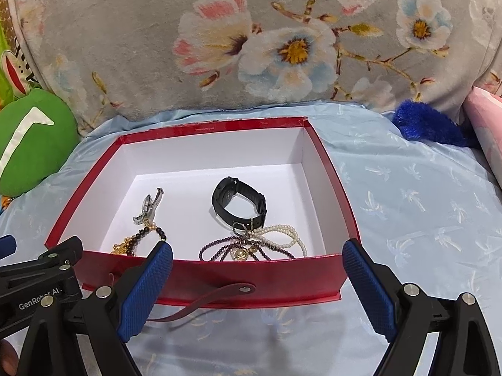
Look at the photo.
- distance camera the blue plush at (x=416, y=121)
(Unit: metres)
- 0.409 metres
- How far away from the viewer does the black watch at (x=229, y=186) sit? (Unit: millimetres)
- 312 millimetres
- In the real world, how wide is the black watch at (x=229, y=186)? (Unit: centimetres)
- 7.5 centimetres
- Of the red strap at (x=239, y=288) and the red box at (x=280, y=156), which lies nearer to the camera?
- the red strap
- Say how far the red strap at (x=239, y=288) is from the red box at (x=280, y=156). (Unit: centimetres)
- 25.2 centimetres
